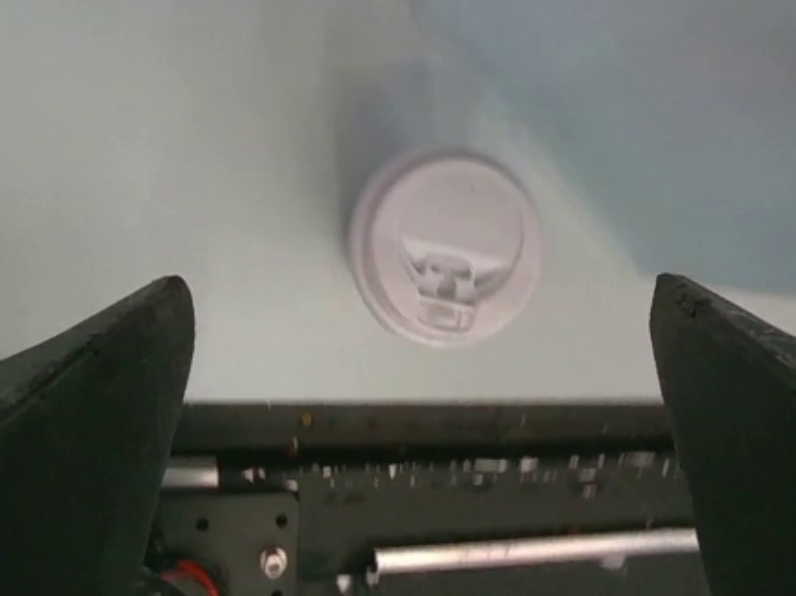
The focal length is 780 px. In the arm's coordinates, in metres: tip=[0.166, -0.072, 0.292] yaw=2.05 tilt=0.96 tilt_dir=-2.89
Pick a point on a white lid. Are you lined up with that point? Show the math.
White lid: pixel (444, 222)
Going straight down, the gripper lands at: (266, 257)
Gap right in the image: about 0.066 m
Gap up in the image: about 0.016 m
Image right, in the arm's axes = (cos(yaw), sin(yaw)) = (cos(2.05), sin(2.05)) = (-0.461, 0.887)
Image up, in the arm's axes = (-sin(yaw), cos(yaw)) = (-0.887, -0.461)
Move = gap right * image right + gap up * image up = 0.066 * (-0.461, 0.887) + 0.016 * (-0.887, -0.461) = (-0.045, 0.051) m
Target = tip + move = (0.166, -0.072) + (-0.045, 0.051) = (0.121, -0.021) m
Length of the move = sqrt((-0.045)^2 + 0.051^2) = 0.068 m
Lined up (within 0.02 m)? 0.068 >= 0.02, so no
